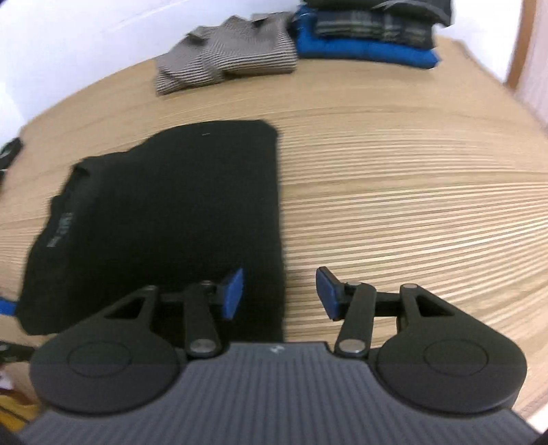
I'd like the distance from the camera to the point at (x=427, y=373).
About 46 mm.
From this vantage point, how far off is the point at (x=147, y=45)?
435 mm, roughly.
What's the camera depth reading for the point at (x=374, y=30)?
I'd estimate 258 mm.
